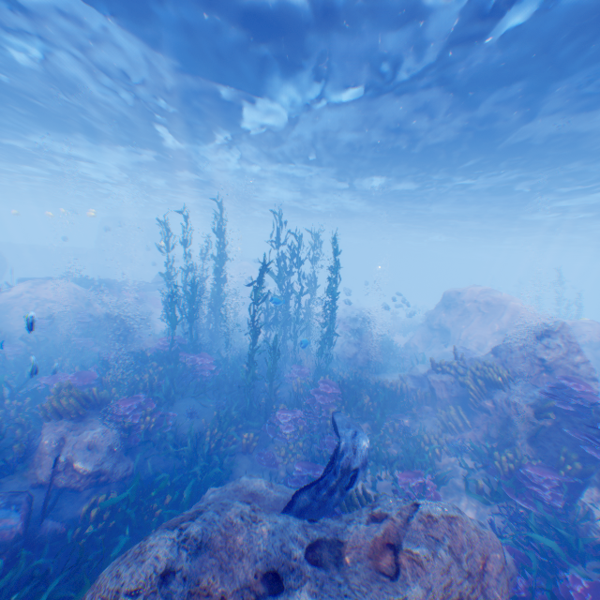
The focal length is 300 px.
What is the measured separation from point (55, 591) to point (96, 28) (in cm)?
1434

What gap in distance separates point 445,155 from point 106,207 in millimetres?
50104

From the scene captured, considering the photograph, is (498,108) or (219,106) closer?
(498,108)

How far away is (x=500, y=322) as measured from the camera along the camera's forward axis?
17906 mm

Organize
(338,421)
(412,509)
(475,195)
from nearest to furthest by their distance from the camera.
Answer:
(412,509), (338,421), (475,195)

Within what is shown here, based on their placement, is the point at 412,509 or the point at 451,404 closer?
the point at 412,509

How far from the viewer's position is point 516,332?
11.1 m

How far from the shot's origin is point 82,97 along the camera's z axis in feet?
45.6

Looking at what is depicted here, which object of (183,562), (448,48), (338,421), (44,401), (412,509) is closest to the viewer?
(183,562)

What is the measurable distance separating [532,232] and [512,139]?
2847cm

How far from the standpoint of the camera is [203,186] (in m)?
28.4

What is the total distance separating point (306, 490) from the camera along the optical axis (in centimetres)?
570

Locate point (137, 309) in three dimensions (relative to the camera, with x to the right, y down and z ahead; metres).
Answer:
(-12.79, 0.77, 23.59)

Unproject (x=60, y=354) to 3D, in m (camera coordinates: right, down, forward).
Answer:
(-11.81, 2.70, 14.79)

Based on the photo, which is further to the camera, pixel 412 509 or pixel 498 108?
pixel 498 108

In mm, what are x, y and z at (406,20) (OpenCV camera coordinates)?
(2912, -7659, 8211)

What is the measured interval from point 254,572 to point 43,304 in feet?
65.3

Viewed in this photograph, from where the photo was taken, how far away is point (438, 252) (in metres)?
71.8

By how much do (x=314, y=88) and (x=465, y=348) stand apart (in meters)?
14.6

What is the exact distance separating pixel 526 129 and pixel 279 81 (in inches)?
432

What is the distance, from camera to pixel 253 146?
17.9m

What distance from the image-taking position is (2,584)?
464 centimetres

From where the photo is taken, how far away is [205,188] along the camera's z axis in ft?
96.5
